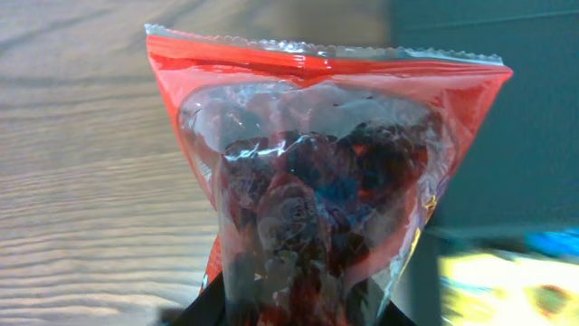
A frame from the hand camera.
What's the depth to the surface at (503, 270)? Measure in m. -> 0.197 m
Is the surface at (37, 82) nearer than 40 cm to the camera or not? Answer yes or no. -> yes
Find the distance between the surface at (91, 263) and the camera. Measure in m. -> 0.275 m
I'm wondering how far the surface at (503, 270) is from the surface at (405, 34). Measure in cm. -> 19.7 cm
